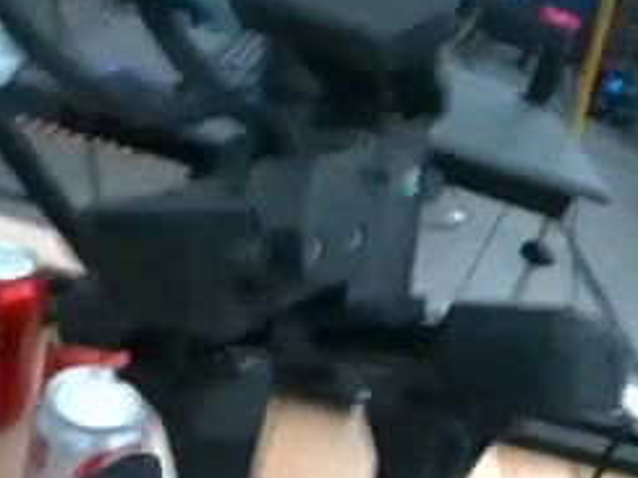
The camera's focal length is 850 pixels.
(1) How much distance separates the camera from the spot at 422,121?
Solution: 26.9 centimetres
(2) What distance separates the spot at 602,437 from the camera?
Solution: 77.9 centimetres
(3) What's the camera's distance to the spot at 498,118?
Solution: 130.7 centimetres
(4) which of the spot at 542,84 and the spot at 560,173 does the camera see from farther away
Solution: the spot at 542,84
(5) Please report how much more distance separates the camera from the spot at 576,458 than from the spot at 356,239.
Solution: 51.5 centimetres
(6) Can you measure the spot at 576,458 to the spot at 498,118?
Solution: 67.2 centimetres
